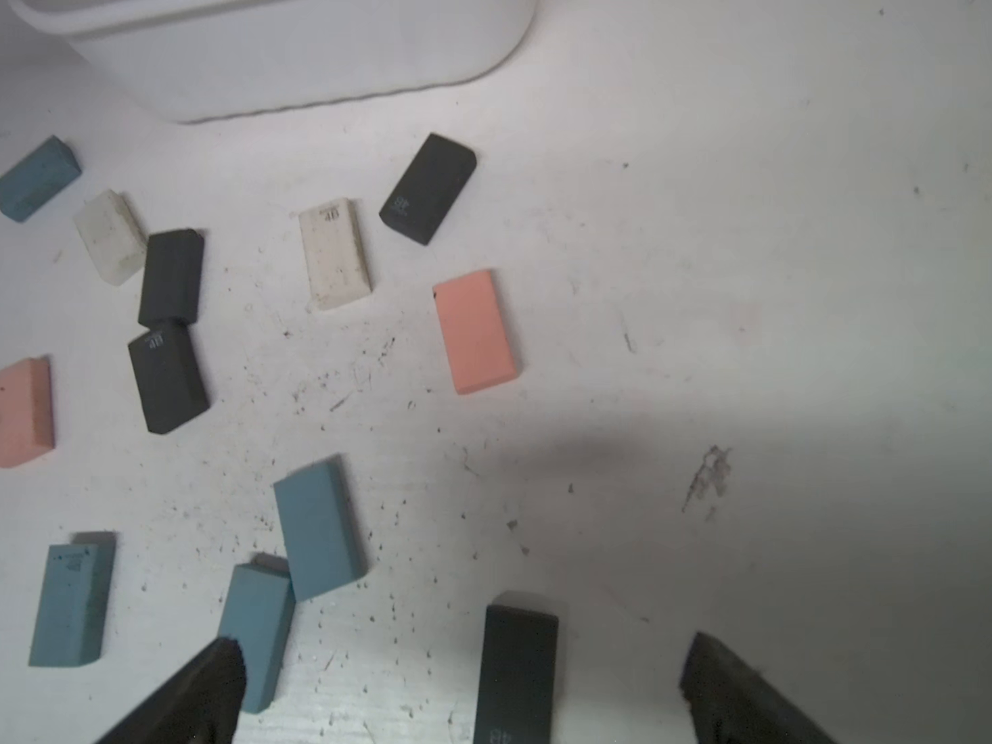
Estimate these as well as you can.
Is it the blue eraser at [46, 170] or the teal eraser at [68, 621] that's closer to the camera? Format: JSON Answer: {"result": "teal eraser"}
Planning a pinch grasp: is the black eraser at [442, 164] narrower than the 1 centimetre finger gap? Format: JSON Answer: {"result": false}
